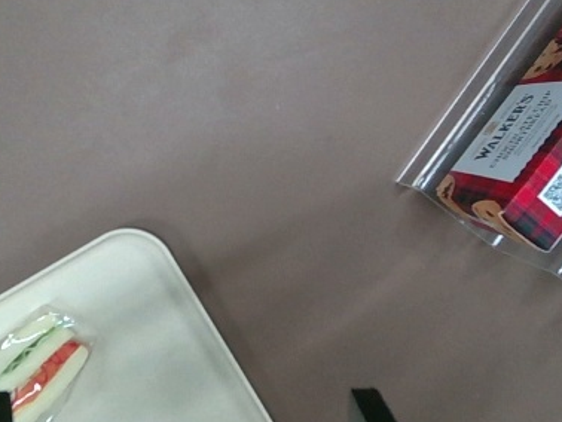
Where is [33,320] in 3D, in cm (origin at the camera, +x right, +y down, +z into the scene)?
(-17.4, 7.7, 38.9)

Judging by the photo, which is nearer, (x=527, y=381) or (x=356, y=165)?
(x=356, y=165)

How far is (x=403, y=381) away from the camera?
45.0cm

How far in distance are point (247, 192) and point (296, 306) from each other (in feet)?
0.304

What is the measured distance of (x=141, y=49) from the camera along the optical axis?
384 mm

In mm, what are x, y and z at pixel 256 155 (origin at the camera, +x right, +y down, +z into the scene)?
(-18, -40, 407)

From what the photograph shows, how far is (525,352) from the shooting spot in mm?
465

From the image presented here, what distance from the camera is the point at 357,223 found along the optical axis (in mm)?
427

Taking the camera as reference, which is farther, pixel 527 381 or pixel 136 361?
pixel 527 381

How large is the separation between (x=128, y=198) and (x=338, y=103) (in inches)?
6.42

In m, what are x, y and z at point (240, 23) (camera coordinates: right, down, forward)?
(-0.029, -0.131, 0.393)

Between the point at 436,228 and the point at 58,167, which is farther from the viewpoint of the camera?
the point at 436,228

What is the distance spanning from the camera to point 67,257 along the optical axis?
1.274ft

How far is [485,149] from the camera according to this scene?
1.277 ft

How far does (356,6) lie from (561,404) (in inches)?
13.71

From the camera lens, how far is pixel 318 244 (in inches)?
16.69

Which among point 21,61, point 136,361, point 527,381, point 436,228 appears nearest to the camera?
point 21,61

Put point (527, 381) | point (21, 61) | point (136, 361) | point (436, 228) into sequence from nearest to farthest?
point (21, 61), point (136, 361), point (436, 228), point (527, 381)

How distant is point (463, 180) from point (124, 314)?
0.250 metres

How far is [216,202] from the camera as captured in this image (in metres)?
0.407

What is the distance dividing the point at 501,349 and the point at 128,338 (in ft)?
0.933

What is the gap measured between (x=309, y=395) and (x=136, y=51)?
0.282 meters

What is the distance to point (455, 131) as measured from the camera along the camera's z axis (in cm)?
42.6
